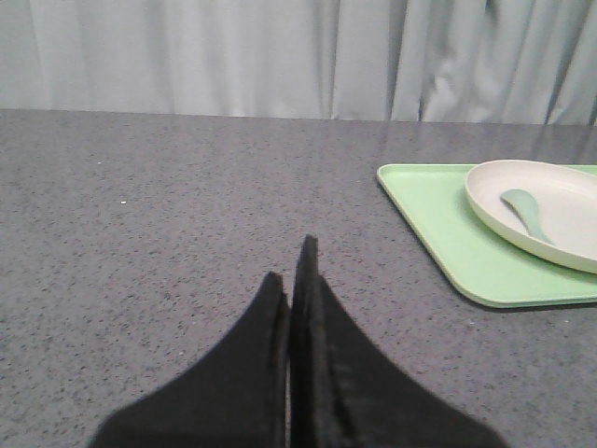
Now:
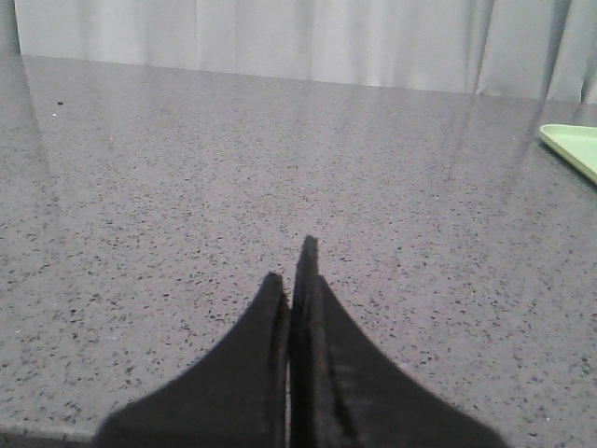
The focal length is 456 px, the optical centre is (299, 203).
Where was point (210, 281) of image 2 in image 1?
[69, 428]
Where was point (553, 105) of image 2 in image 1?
[397, 126]
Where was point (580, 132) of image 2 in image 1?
[410, 167]
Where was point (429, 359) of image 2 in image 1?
out of view
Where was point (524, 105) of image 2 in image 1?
[371, 129]
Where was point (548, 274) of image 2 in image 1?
hidden
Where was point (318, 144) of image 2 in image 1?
[179, 212]
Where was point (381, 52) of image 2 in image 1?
[240, 84]
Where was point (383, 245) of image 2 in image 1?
hidden
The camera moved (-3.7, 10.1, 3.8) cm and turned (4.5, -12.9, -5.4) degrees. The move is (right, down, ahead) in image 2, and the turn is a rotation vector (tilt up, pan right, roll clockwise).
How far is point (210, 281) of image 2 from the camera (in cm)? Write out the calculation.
Match in image 1: (69, 428)
Lens distortion: small
With the camera's turn undone = (69, 428) rotated by (-4.5, 12.9, 5.4) degrees = (160, 435)
Shift in y = 435 − 281 = 154 px
Pixels from centre = 435 − 203 = 232 px
Depth = (focal length × move down − pixels from centre × move ahead) ÷ shift = (456 × 10.1 − 232 × 3.8) ÷ 154 = (4605.6 − 881.6) ÷ 154 = 3724 ÷ 154 = 24.2 cm
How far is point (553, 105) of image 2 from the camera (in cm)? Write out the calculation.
Match in image 1: (397, 126)
Lens distortion: small
With the camera's turn undone = (397, 126) rotated by (-4.5, 12.9, 5.4) degrees = (516, 173)
Shift in y = 173 − 105 = 68 px
Pixels from centre = 173 − 203 = -30 px
Depth = (focal length × move down − pixels from centre × move ahead) ÷ shift = (456 × 10.1 − (-30) × 3.8) ÷ 68 = (4605.6 − (-114)) ÷ 68 = 4719.6 ÷ 68 = 69.4 cm
